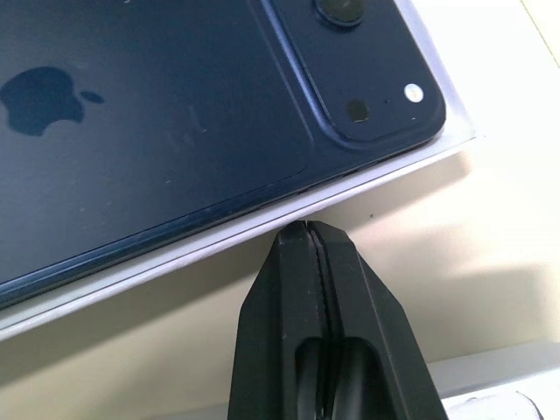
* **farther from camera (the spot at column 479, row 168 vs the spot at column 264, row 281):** The spot at column 479, row 168
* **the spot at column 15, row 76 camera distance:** 3.1 in
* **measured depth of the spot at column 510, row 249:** 5.2 in
